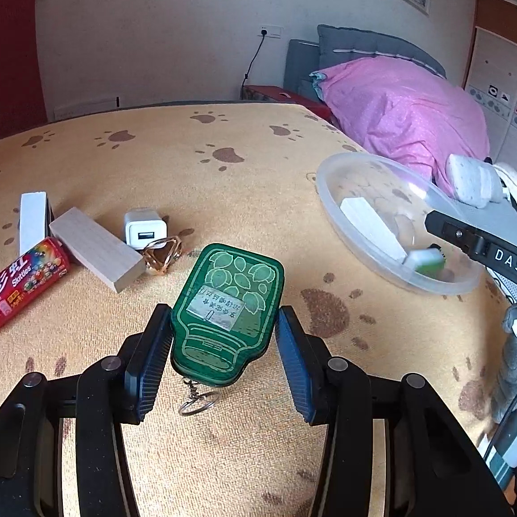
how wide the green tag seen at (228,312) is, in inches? My estimate is 1.6 in.
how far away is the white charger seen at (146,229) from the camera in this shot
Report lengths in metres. That's 0.192 m.
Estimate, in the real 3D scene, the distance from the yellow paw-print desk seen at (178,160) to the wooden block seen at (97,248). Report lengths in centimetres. Looks like 17.9 cm.
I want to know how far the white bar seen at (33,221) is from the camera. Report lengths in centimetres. About 20.0 cm.
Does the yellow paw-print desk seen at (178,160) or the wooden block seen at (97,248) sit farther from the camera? The farther one is the yellow paw-print desk.
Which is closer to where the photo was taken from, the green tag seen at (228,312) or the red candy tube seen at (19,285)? It's the green tag.
